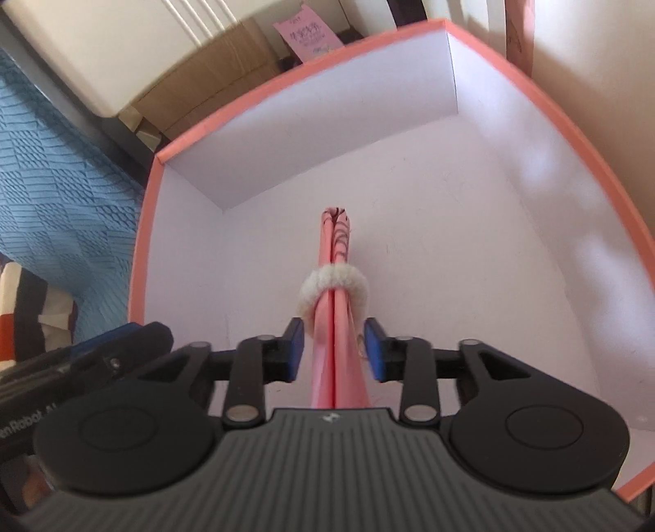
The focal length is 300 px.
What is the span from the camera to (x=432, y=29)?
0.179m

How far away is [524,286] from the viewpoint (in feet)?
0.563

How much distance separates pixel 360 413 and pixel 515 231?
0.187 metres

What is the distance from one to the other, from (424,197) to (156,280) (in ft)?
0.700

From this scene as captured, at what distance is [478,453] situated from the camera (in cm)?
4.2

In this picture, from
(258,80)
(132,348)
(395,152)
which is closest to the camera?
(132,348)

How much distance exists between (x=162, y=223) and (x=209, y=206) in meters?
0.071

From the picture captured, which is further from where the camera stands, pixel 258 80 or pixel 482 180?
pixel 258 80

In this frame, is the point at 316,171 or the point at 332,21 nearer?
the point at 316,171

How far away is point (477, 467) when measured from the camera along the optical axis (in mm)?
39

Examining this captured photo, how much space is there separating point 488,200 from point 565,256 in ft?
0.238

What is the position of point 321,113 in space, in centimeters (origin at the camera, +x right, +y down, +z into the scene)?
(-0.7, -12.1, 23.1)

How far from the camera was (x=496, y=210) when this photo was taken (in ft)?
0.650

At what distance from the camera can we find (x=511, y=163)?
0.194 m

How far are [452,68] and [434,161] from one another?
8.9cm

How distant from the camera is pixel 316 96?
21.6 centimetres

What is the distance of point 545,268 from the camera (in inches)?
6.62

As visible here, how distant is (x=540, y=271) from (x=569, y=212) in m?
0.046

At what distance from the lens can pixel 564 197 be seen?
0.142 metres

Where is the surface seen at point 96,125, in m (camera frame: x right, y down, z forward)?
(-0.222, -0.128, 0.204)

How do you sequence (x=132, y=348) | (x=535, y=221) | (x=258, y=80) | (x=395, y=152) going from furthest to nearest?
1. (x=258, y=80)
2. (x=395, y=152)
3. (x=535, y=221)
4. (x=132, y=348)

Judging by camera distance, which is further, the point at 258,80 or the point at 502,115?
the point at 258,80

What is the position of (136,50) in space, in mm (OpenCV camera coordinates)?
(-158, -170, 166)
